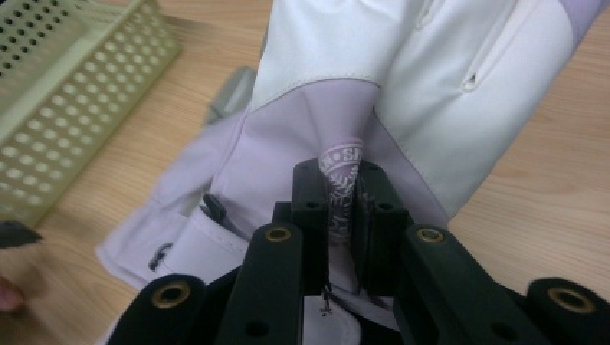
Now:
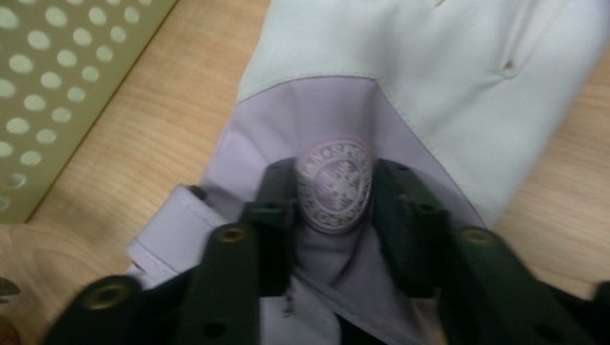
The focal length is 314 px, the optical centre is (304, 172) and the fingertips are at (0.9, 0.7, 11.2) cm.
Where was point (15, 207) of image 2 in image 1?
[29, 217]
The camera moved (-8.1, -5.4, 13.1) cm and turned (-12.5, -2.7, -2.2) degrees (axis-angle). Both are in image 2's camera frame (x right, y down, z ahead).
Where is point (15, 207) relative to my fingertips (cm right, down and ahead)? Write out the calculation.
Match in image 1: (29, 217)
Lens distortion: small
With the camera's turn undone = (29, 217) rotated by (12.5, 2.7, 2.2) degrees = (55, 138)
Shift in y = 138 - 207 = -69 px
Pixels from centre = 138 - 172 = -34 px
Depth = (focal length * move down - pixels from centre * move ahead) / shift = (314 * (-5.4) - (-34) * 13.1) / (-69) = (-1695.6 - (-445.4)) / (-69) = -1250.2 / (-69) = 18.1 cm
Right of the camera ~ -16.8 cm
Down from the camera ~ 2.1 cm
Offset = (right, down, depth) - fingertips = (-16.8, 2.1, 18.1) - (0.9, 0.7, 11.2) = (-17.7, 1.4, 6.9) cm
Would the fingertips close on that exact spot? no
